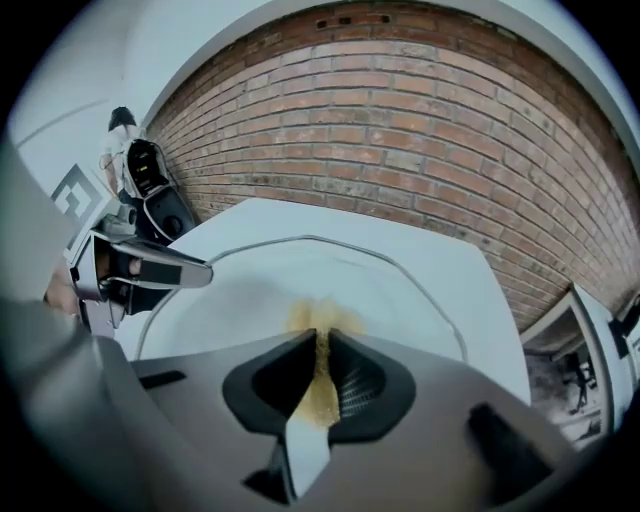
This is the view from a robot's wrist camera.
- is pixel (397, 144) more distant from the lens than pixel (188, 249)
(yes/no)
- yes
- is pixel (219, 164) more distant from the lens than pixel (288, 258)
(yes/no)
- yes
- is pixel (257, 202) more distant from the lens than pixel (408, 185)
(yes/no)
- yes
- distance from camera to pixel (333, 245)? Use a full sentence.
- The camera sees pixel (333, 245) at a depth of 0.324 meters.
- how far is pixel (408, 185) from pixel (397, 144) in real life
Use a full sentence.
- The distance from pixel (397, 144) to pixel (408, 185) is 0.133 meters.
